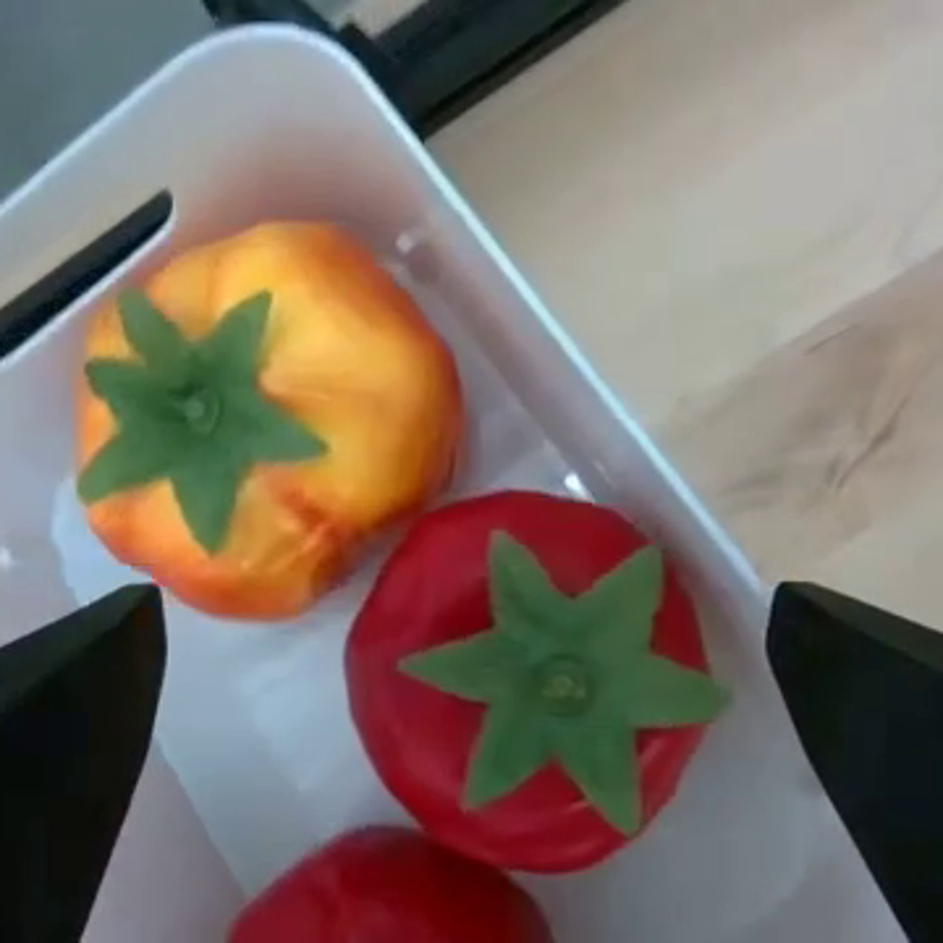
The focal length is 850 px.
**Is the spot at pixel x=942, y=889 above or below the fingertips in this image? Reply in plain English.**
The spot at pixel x=942, y=889 appears below the fingertips in the image.

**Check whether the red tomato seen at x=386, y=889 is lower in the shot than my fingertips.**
Yes.

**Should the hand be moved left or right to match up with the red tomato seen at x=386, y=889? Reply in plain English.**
Pretty sure it's left.

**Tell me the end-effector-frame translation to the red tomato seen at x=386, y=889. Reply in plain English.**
Using the gripper's own axes, the move from the fingertips to the red tomato seen at x=386, y=889 is 1.1 centimeters to the left, 6.3 centimeters down and 1.9 centimeters forward.

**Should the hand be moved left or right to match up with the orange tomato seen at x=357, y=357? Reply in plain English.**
Pretty sure it's left.

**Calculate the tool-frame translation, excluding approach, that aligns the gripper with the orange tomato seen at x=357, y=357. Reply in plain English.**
Shift 1.6 centimeters to the left and 2.5 centimeters up.

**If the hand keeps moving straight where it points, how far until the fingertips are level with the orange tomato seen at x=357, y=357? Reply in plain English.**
Close to 4.8 centimeters.

